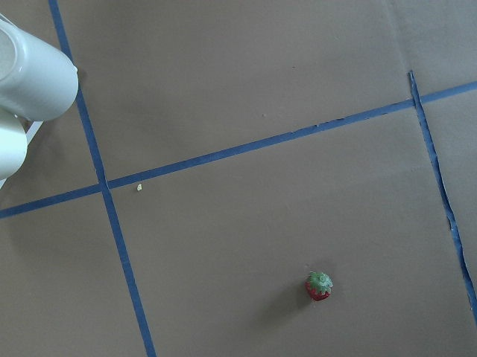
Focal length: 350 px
Q: What's the strawberry at (318, 284)'s width? Reply in plain English.
A: It measures about 2.9 centimetres.
